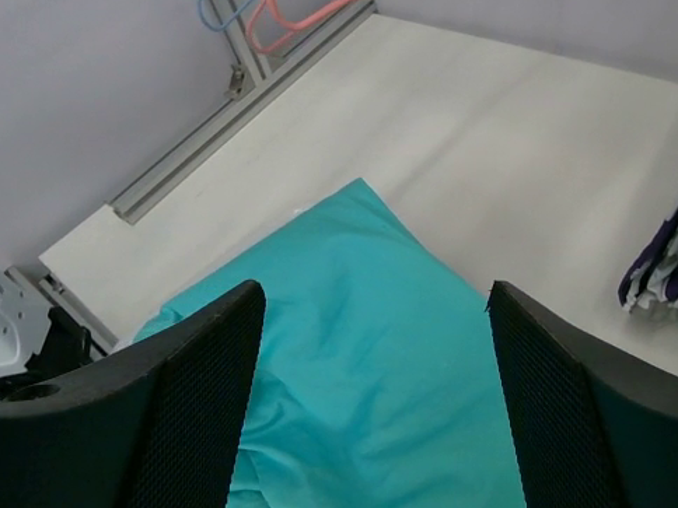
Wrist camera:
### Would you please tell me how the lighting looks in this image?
The lighting is soft and fairly even, with only faint shadows.

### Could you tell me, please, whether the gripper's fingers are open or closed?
They are open.

### Compare the depth of the point @ x=376, y=419 and the spot at x=373, y=202. Which is farther? Format: JSON
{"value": "spot at x=373, y=202"}

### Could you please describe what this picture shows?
A piece of teal fabric lies on a white table between two dark gripper fingers, with a patterned dark and light cloth at the right edge and a metal frame with blue and red cables or tubes at the top.

